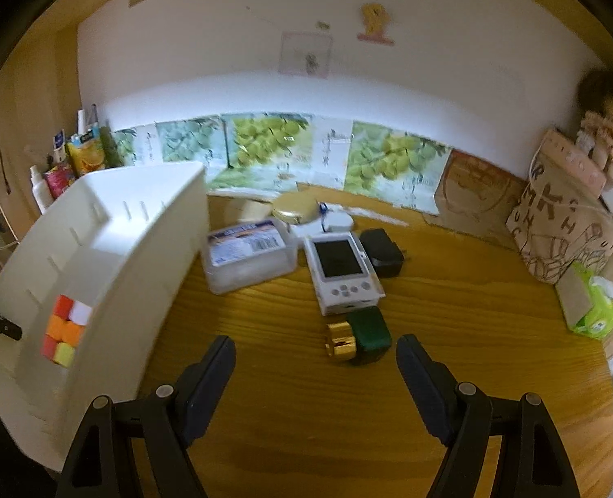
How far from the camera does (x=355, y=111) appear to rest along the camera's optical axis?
1.070 feet

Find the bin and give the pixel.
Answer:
(122, 244)

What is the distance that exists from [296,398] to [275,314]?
0.255 ft

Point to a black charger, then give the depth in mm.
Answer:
(382, 251), 250 mm

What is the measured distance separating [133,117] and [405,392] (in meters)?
0.619

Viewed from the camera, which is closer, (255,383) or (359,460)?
(359,460)

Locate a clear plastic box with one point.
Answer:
[248,256]

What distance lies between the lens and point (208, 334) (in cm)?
19.8

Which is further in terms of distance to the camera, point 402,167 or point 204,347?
point 402,167

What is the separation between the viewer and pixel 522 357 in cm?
17.9

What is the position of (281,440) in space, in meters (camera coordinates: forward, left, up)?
(0.139, 0.020, -0.133)

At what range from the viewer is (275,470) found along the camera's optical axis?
4.78 inches

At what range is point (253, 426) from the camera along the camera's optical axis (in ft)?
0.477

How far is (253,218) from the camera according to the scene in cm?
27.9

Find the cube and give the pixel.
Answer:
(64, 330)

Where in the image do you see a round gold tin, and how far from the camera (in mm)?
[295,205], 281 mm

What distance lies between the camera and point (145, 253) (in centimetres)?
16.5

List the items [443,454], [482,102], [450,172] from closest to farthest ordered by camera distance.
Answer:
[443,454]
[482,102]
[450,172]

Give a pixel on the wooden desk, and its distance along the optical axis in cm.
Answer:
[313, 410], 15.7 cm

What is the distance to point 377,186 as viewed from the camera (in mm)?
391

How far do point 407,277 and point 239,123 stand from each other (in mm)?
343

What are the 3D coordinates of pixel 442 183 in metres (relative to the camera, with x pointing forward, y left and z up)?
(0.365, -0.224, 0.113)

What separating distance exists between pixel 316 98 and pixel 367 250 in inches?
9.47
